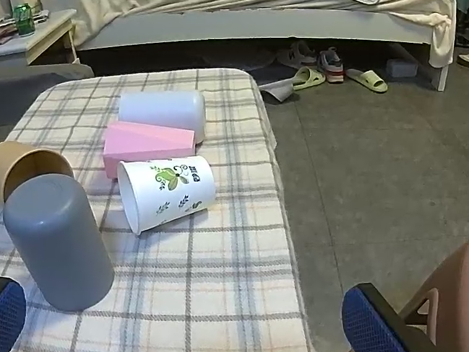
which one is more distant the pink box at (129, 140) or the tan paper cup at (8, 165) the pink box
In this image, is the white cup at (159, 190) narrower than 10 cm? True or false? true
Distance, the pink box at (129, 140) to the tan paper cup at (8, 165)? roughly 13.4 cm
